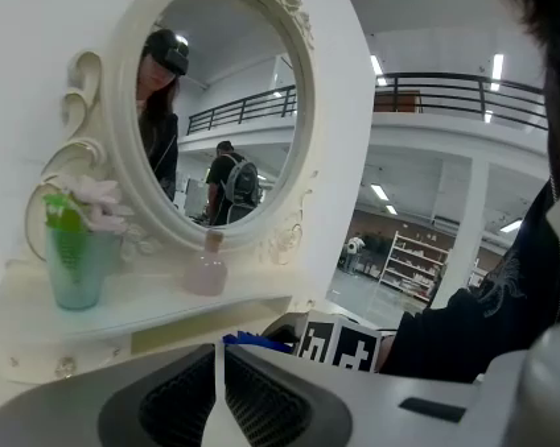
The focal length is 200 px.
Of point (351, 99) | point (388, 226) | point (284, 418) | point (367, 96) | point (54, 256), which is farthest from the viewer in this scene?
point (388, 226)

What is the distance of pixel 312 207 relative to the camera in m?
0.671

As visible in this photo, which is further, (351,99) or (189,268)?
(351,99)

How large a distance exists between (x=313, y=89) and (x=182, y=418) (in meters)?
0.685

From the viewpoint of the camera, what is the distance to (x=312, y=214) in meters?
0.683

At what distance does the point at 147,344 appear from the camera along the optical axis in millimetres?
231

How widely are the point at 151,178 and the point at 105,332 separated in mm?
221

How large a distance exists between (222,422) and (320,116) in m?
0.723

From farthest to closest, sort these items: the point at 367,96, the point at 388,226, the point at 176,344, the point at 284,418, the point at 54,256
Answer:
the point at 388,226, the point at 367,96, the point at 176,344, the point at 54,256, the point at 284,418

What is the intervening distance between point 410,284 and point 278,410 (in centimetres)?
605.4

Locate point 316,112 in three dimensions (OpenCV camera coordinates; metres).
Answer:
(0.114, -0.319, 0.561)

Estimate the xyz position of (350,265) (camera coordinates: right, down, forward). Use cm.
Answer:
(185.8, 106.1, 517.7)

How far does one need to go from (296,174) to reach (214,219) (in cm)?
27.2

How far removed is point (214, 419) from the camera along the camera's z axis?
16.3cm

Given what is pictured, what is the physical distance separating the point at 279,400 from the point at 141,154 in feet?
1.023

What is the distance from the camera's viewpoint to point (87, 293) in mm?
147

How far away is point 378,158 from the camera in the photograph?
3.557 meters

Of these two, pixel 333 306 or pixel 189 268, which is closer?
pixel 189 268

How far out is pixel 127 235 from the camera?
24.8 centimetres

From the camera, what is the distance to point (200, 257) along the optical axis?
30.4 cm

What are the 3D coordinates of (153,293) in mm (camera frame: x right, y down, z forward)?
(-184, 104, 244)

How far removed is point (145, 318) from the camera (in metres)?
0.186

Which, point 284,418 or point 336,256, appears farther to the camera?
point 336,256
